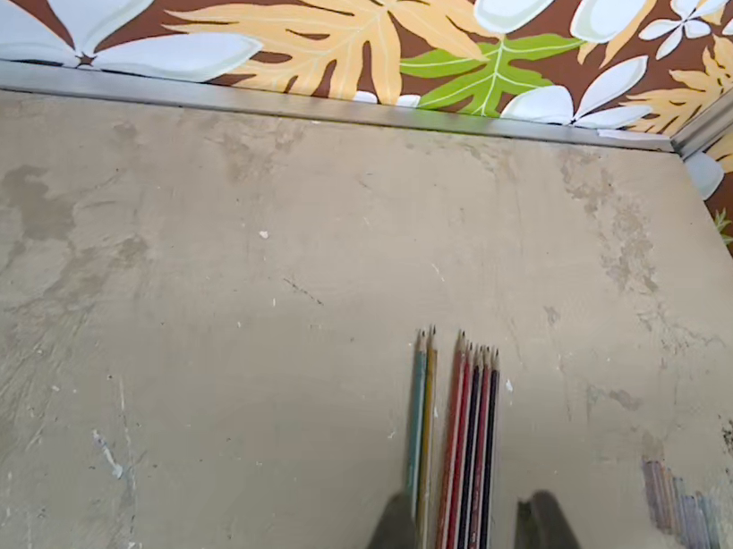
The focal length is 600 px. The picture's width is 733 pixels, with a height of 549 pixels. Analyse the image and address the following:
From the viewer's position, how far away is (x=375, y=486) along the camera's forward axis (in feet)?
1.30

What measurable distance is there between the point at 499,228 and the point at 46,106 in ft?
1.14

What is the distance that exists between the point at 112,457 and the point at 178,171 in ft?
0.56

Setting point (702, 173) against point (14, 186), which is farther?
point (702, 173)

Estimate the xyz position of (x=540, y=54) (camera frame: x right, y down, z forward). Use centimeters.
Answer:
(17.2, -20.3, 55.4)

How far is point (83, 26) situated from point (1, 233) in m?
0.14

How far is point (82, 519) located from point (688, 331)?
53.5 cm

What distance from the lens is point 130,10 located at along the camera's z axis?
417 millimetres

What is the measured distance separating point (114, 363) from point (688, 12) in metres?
0.57

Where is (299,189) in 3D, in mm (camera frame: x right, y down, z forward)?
(-46, -62, 461)

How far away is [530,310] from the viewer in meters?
0.51

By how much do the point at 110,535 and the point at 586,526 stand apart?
1.009ft

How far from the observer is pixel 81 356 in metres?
0.36

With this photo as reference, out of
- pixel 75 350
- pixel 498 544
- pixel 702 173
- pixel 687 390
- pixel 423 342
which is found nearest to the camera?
pixel 75 350

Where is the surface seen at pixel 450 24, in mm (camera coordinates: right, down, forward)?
(73, -200, 487)

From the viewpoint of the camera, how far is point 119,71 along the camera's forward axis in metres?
0.46

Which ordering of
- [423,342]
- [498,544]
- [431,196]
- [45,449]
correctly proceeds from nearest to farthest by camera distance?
[45,449]
[498,544]
[423,342]
[431,196]

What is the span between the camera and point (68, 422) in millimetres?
347

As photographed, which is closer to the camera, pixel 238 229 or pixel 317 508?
pixel 317 508

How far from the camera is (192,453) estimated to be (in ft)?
1.20

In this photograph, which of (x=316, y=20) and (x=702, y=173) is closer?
(x=316, y=20)

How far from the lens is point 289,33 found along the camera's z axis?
464 millimetres

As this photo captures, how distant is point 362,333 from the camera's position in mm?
435
